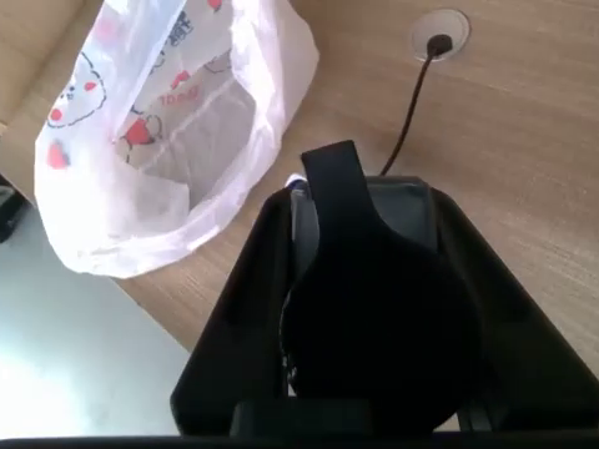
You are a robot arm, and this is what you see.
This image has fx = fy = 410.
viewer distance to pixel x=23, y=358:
60.6 inches
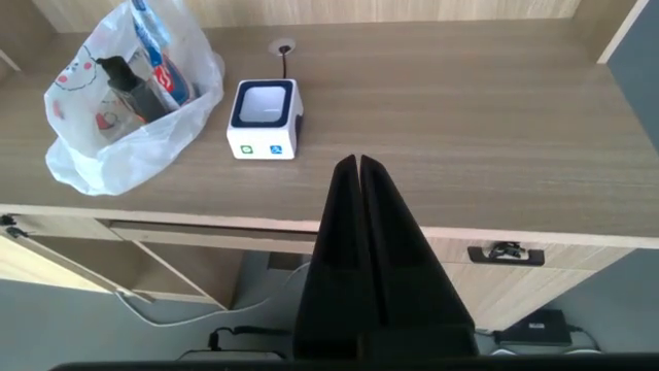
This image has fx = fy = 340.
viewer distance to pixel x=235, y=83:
25.2 inches
